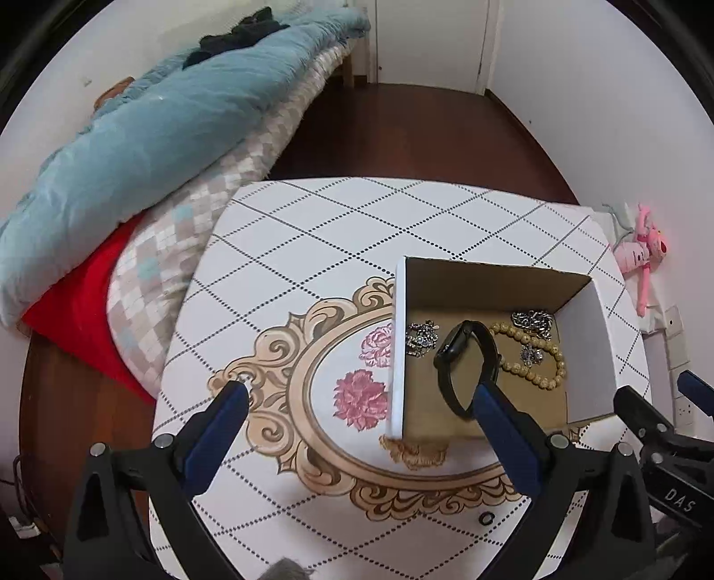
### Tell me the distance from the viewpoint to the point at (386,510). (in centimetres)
~16.3cm

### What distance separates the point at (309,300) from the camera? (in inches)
~9.7in

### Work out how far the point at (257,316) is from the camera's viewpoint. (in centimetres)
~24.1cm

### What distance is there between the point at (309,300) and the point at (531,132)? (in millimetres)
~1644mm

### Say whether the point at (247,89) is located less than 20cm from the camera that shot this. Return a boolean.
False

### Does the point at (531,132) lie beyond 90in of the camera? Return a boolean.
False

